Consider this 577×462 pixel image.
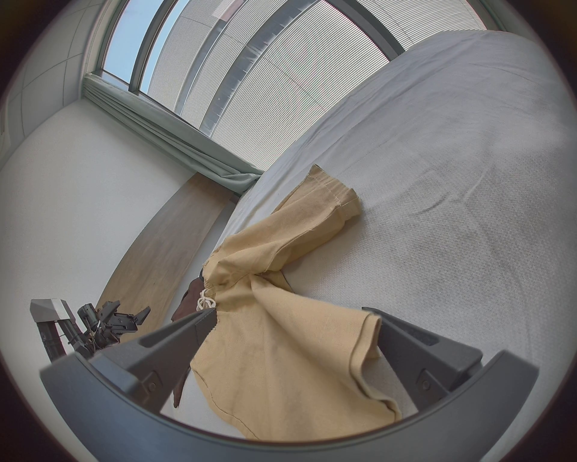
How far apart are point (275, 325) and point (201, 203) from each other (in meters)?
1.235

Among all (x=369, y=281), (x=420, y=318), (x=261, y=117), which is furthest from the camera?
(x=261, y=117)

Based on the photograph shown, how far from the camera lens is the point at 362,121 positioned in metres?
0.291

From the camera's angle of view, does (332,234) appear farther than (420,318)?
Yes

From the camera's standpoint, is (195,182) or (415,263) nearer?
(415,263)

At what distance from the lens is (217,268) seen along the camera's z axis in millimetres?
315

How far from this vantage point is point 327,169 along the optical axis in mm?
293

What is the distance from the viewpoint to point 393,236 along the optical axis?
115mm

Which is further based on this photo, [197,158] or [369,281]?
[197,158]

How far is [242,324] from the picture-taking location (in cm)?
21.4

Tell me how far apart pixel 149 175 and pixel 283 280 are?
1.451 meters

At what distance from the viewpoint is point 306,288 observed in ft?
0.546

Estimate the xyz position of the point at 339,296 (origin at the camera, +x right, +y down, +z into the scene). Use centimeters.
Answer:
(4.5, 5.8, 12.8)

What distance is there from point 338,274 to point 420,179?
0.120 meters

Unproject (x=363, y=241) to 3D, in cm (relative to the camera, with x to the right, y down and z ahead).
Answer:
(7.1, 1.0, 13.8)

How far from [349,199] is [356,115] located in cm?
37.5

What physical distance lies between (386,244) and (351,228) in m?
0.046

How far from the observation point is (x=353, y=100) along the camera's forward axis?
0.468 m

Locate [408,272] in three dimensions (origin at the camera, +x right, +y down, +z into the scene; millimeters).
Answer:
(85, 29, 91)

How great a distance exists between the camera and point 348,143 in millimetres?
286

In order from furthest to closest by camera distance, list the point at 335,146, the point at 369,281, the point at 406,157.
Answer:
1. the point at 335,146
2. the point at 406,157
3. the point at 369,281

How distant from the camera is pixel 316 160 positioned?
37.2 cm

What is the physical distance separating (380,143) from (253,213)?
46.0 centimetres
